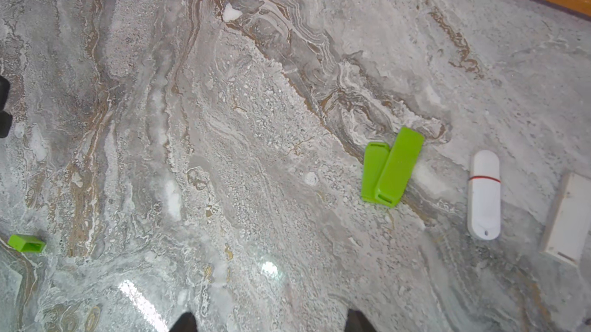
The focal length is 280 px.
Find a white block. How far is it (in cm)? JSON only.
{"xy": [563, 238], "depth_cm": 17.8}
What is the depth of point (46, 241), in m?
0.241
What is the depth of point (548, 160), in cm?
19.9
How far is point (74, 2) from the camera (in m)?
0.319
